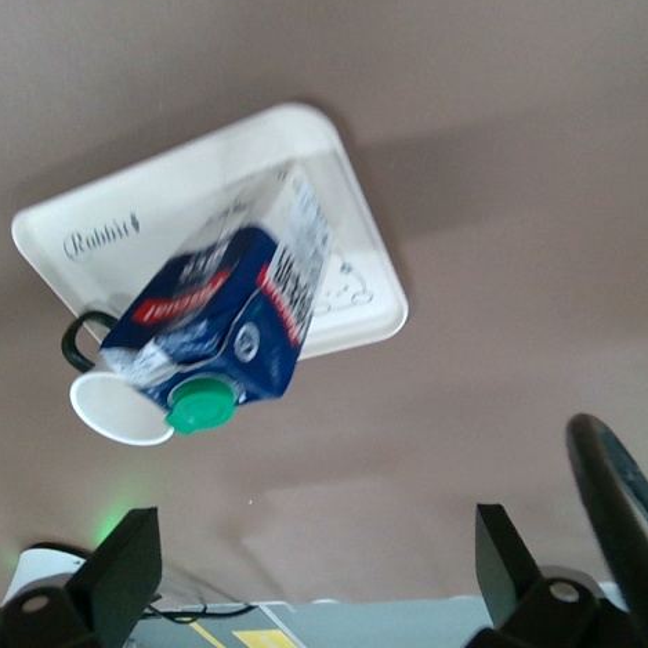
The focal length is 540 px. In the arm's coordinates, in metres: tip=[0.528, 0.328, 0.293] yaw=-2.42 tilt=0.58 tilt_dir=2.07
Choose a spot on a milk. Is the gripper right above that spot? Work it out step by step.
Milk: pixel (220, 332)
Spot straight below the gripper: (388, 147)
Error right in the image ≈ -0.066 m
Error up in the image ≈ -0.017 m
Image right, in the arm's axes = (cos(yaw), sin(yaw)) = (cos(-2.42), sin(-2.42)) = (-0.751, -0.661)
Image up, in the arm's axes = (-sin(yaw), cos(yaw)) = (0.661, -0.751)
Move = error right × image right + error up × image up = -0.066 × (-0.751, -0.661) + (-0.017) × (0.661, -0.751) = (0.038, 0.056) m
New position = tip + move = (0.528, 0.328) + (0.038, 0.056) = (0.566, 0.384) m
Distance to move = √(0.038² + 0.056²) = 0.068 m
Lined up (within 0.02 m)? 0.068 ≥ 0.02, so no
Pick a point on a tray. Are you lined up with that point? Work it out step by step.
Tray: pixel (350, 205)
Spot straight below the gripper: (388, 147)
Error right in the image ≈ -0.028 m
Error up in the image ≈ -0.046 m
Image right, in the arm's axes = (cos(yaw), sin(yaw)) = (cos(-2.42), sin(-2.42)) = (-0.751, -0.661)
Image up, in the arm's axes = (-sin(yaw), cos(yaw)) = (0.661, -0.751)
Move = error right × image right + error up × image up = -0.028 × (-0.751, -0.661) + (-0.046) × (0.661, -0.751) = (-0.009, 0.053) m
New position = tip + move = (0.528, 0.328) + (-0.009, 0.053) = (0.519, 0.381) m
Distance to move = √((-0.009)² + 0.053²) = 0.054 m
Lined up (within 0.02 m)? 0.054 ≥ 0.02, so no
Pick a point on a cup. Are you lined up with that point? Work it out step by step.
Cup: pixel (119, 406)
Spot straight below the gripper: (388, 147)
Error right in the image ≈ -0.246 m
Error up in the image ≈ -0.239 m
Image right, in the arm's axes = (cos(yaw), sin(yaw)) = (cos(-2.42), sin(-2.42)) = (-0.751, -0.661)
Image up, in the arm's axes = (-sin(yaw), cos(yaw)) = (0.661, -0.751)
Move = error right × image right + error up × image up = -0.246 × (-0.751, -0.661) + (-0.239) × (0.661, -0.751) = (0.027, 0.342) m
New position = tip + move = (0.528, 0.328) + (0.027, 0.342) = (0.555, 0.670) m
Distance to move = √(0.027² + 0.342²) = 0.343 m
Lined up (within 0.02 m)? 0.343 ≥ 0.02, so no
